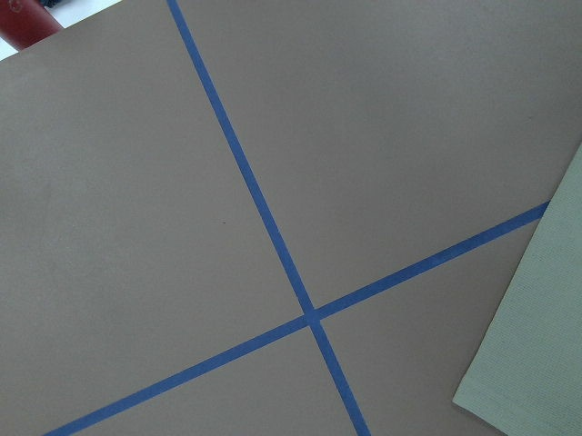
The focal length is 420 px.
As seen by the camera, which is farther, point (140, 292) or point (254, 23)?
point (254, 23)

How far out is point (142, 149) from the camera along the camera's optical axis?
42.7cm

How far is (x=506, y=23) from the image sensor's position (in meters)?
0.407

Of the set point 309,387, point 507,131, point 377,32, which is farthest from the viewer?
point 377,32

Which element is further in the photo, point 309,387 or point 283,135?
point 283,135

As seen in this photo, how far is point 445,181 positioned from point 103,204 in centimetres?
32.8

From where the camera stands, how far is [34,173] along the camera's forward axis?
1.431 ft

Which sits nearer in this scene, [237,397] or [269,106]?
[237,397]

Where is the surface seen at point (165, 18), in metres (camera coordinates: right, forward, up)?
(-0.135, 0.456, 0.218)

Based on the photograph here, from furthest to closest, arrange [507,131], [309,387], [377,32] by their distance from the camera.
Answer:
[377,32] → [507,131] → [309,387]

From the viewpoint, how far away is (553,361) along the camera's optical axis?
34.0 centimetres

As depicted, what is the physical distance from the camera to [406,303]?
364 millimetres

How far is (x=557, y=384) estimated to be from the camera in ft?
1.103

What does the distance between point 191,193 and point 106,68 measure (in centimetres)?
17.5

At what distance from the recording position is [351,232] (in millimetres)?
382

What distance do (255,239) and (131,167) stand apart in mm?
148

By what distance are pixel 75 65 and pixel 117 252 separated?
216mm

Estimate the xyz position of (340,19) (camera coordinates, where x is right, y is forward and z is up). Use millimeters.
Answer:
(50, 430, 205)

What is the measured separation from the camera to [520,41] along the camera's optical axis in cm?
40.2

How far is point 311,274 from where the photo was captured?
37.9 cm

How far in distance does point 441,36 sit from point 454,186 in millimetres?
153

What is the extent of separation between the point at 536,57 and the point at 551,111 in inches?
2.19

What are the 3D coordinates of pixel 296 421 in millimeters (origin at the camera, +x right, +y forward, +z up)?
(5, 354, -169)
